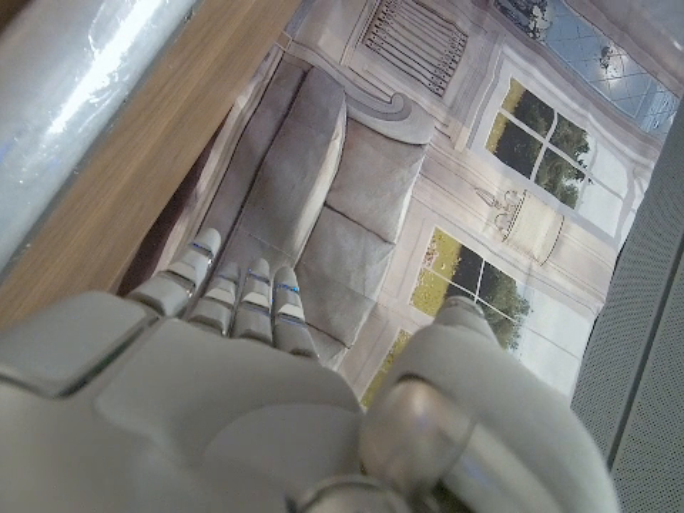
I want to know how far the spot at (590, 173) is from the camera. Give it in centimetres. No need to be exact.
76
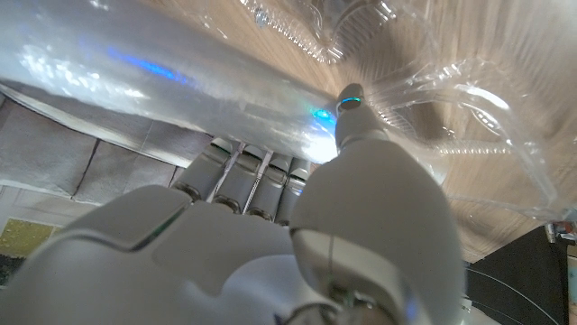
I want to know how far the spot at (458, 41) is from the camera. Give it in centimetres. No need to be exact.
13
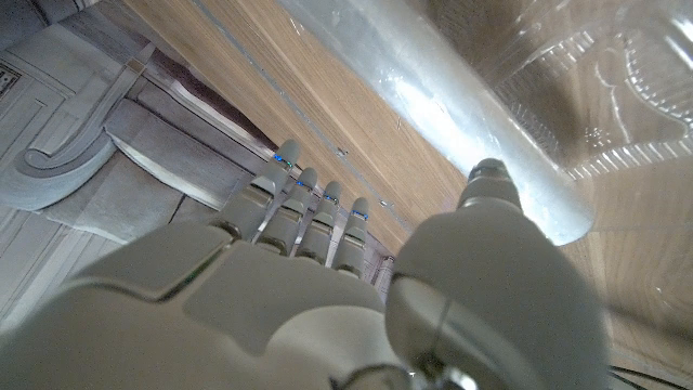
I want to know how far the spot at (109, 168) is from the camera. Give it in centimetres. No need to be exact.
48
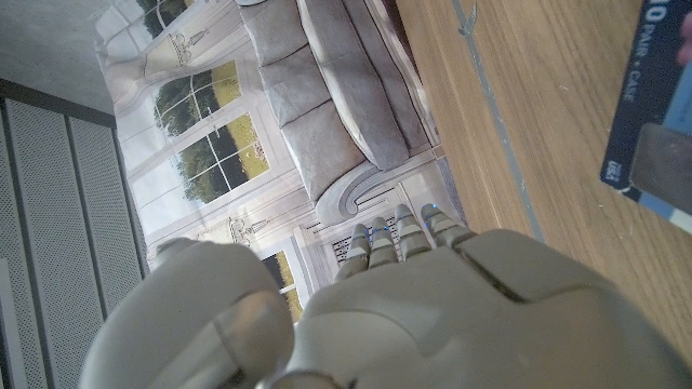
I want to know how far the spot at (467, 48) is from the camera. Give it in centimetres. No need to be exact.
29
